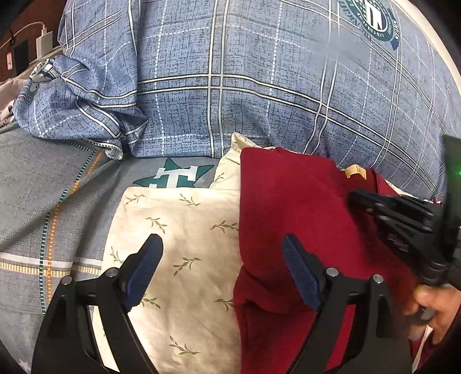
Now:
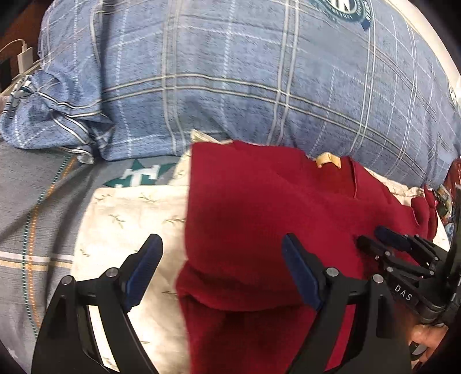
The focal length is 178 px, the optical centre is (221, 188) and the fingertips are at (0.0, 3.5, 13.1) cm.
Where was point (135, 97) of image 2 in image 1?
[175, 93]
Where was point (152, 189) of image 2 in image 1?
[192, 191]
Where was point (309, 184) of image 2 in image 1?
[340, 193]
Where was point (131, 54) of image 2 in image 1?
[172, 47]
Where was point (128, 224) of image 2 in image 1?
[169, 228]
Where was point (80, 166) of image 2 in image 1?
[107, 161]
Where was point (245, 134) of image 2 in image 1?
[285, 142]
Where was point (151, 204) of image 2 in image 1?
[193, 208]
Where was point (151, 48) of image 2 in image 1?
[196, 43]
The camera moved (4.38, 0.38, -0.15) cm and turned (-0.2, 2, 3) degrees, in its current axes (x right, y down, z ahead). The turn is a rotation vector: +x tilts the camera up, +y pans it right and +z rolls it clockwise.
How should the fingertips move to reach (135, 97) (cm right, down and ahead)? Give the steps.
In image 1: (175, 93)
Lens distortion: too large to triangulate
Estimated depth ~ 19.5 cm
Right of the camera ~ -11.5 cm
Down from the camera ~ -12.1 cm
Offset = (right, down, depth) - fingertips = (-11.5, -12.1, 19.5) - (0.0, 3.5, 13.1) = (-11.5, -15.6, 6.4) cm
Between the fingers? no
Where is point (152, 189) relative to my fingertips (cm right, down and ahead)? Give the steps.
In image 1: (192, 191)
Lens distortion: too large to triangulate
Estimated depth ~ 19.8 cm
Right of the camera ~ -8.2 cm
Down from the camera ~ 0.1 cm
Offset = (right, down, depth) - fingertips = (-8.2, 0.1, 19.8) - (0.0, 3.5, 13.1) = (-8.2, -3.4, 6.7) cm
Between the fingers? no
